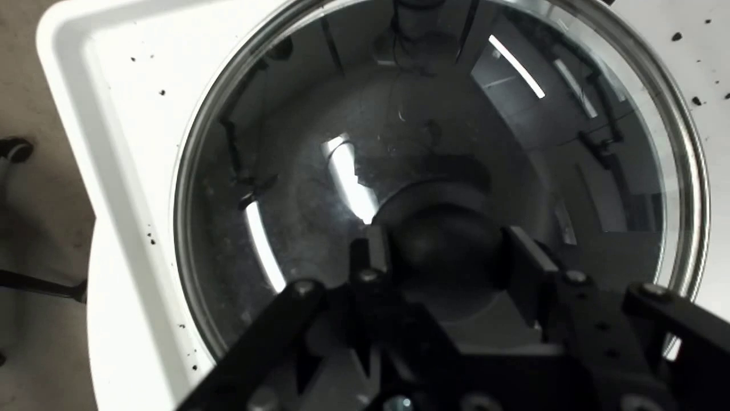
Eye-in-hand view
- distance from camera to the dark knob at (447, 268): 15.3 cm
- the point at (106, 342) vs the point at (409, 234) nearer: the point at (409, 234)
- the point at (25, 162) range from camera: 121.6 cm
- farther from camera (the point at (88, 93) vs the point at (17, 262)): the point at (17, 262)
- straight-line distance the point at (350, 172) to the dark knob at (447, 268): 8.5 cm
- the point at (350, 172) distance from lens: 21.8 cm
